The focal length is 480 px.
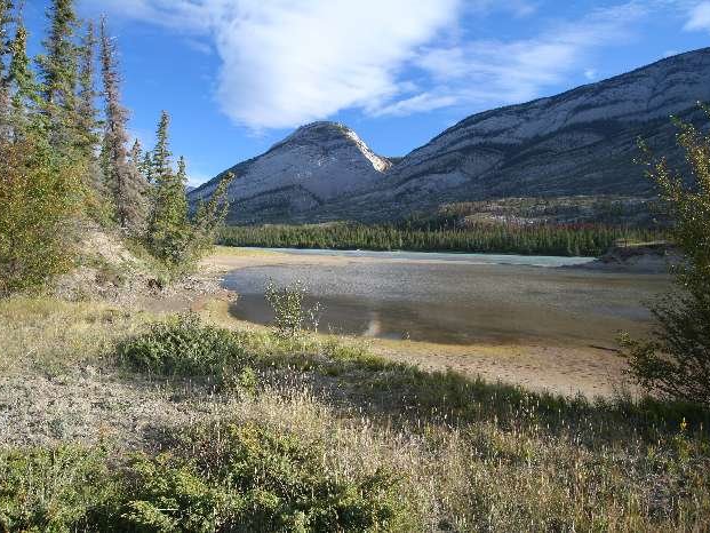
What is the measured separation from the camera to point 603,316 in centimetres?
3110

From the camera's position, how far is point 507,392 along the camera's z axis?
1118cm

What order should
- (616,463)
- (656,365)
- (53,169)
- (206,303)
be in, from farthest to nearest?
(206,303), (53,169), (656,365), (616,463)

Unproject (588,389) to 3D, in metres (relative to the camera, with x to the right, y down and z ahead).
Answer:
(7.21, 3.81, 14.93)

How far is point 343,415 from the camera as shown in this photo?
9.04 metres

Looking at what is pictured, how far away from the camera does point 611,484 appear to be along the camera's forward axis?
245 inches

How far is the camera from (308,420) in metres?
7.77

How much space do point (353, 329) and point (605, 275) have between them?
53.4m

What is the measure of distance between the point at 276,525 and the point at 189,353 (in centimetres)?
765

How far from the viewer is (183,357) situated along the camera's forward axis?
12.0m

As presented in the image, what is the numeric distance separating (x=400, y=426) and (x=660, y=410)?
5291 mm

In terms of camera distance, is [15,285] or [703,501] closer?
[703,501]

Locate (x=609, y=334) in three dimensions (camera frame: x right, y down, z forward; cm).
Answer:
(1335, 357, 2528)

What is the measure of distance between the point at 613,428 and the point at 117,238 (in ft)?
117

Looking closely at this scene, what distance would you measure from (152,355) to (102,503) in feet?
22.9

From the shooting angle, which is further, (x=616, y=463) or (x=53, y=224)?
(x=53, y=224)

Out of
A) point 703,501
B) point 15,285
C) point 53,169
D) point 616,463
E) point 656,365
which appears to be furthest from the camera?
point 53,169

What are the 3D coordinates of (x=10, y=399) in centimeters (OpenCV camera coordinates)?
(-589, 228, 822)

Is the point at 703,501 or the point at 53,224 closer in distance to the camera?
the point at 703,501

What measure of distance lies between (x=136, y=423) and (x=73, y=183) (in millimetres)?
17478

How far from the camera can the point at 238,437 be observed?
6.64 meters

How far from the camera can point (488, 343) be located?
22991 mm

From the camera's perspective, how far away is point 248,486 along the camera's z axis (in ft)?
19.3
